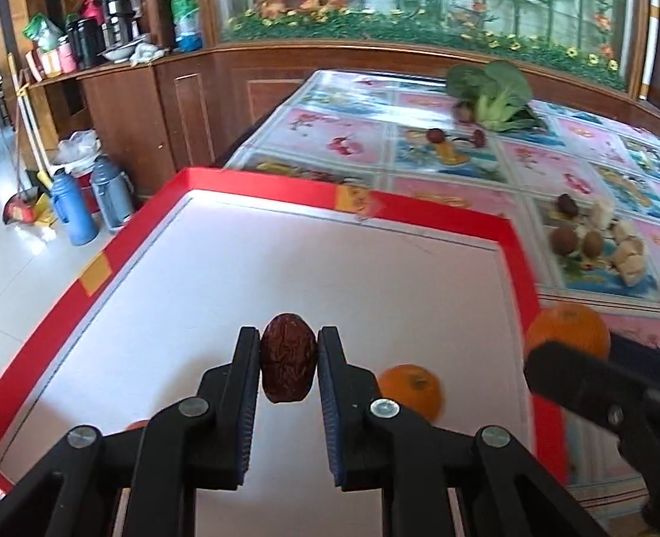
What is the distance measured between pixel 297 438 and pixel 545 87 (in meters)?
1.468

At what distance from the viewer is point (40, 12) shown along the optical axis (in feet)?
3.422

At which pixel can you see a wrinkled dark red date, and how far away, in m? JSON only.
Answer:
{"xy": [288, 364], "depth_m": 0.114}

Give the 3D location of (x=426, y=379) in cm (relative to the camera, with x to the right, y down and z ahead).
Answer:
(4.2, 4.7, 14.9)

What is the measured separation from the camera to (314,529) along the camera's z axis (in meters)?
0.121

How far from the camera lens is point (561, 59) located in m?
1.065

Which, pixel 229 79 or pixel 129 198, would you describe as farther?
pixel 129 198

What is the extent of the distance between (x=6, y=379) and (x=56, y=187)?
1.510 meters

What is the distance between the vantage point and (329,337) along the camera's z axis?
11.0cm

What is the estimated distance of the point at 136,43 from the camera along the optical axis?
1097 mm

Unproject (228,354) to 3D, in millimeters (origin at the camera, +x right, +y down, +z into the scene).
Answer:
(-52, 45, 182)

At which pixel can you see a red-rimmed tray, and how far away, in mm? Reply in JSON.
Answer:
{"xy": [348, 200], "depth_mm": 265}

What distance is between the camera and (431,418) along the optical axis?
0.143 m

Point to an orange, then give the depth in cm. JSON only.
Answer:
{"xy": [410, 389], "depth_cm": 14.5}

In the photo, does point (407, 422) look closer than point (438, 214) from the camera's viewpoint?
Yes

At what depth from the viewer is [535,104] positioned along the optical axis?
54.9cm

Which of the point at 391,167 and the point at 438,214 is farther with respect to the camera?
the point at 391,167

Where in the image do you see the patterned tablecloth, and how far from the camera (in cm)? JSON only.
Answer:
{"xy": [587, 188], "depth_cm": 35.4}

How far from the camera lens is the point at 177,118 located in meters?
1.315

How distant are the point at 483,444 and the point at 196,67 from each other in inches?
59.44

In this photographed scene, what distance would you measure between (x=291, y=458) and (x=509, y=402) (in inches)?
4.53
